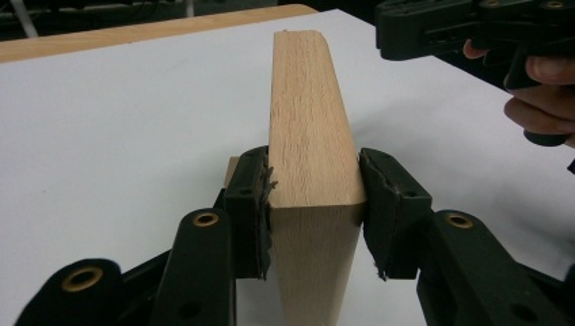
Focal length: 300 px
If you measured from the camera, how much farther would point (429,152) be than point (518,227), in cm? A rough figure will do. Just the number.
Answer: 5
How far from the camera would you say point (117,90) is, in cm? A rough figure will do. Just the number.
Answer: 30
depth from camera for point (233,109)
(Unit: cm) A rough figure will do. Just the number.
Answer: 30
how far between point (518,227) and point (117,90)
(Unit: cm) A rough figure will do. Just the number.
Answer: 39
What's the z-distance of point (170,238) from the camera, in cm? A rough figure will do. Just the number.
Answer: 19
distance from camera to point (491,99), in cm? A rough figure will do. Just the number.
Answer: 42
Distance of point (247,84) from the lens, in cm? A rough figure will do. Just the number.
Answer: 34
